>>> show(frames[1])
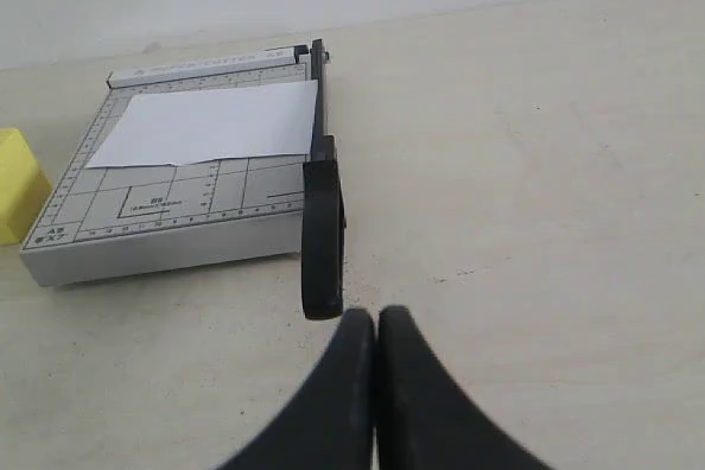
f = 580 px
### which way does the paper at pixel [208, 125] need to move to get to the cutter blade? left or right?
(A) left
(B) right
(B) right

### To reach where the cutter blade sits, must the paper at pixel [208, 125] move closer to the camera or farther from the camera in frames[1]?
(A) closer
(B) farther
(A) closer

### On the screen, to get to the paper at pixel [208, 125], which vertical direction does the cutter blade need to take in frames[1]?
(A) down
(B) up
(B) up

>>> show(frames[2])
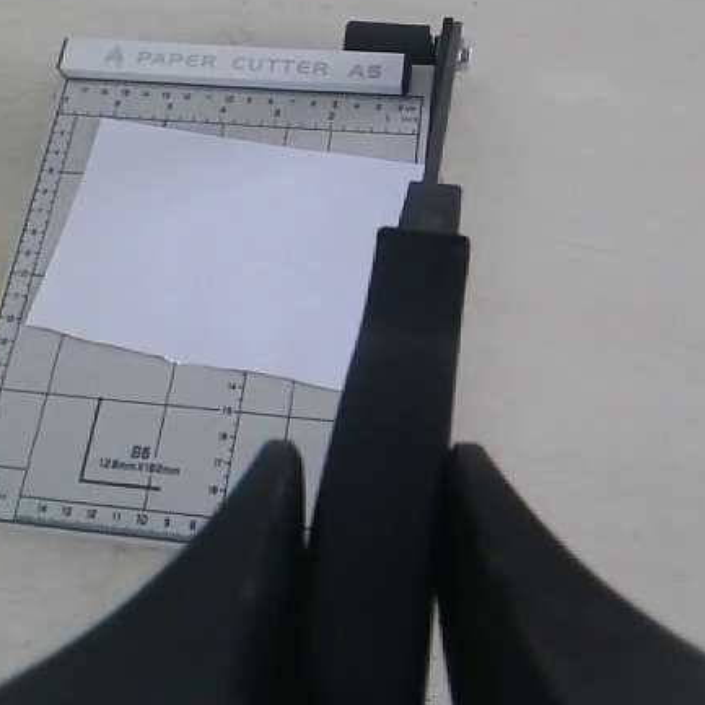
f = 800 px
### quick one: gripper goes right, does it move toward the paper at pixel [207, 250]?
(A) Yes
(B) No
(B) No

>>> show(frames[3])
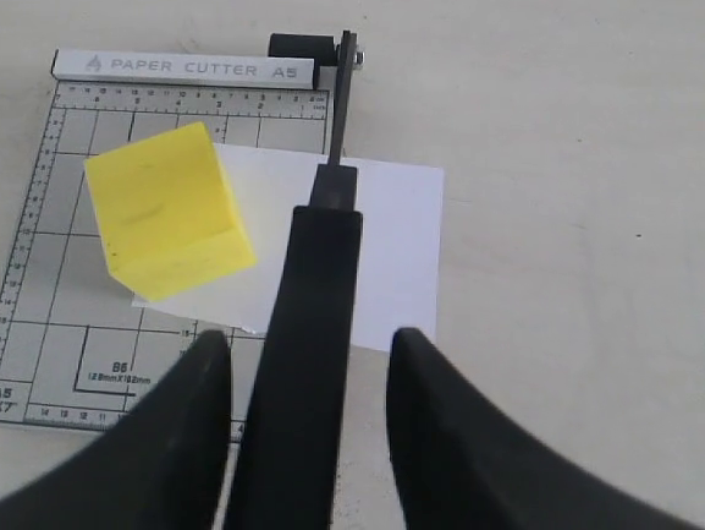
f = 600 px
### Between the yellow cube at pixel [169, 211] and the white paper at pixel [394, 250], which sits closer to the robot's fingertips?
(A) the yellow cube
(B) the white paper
(A) the yellow cube

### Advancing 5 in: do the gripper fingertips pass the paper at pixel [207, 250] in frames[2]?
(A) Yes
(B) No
(B) No

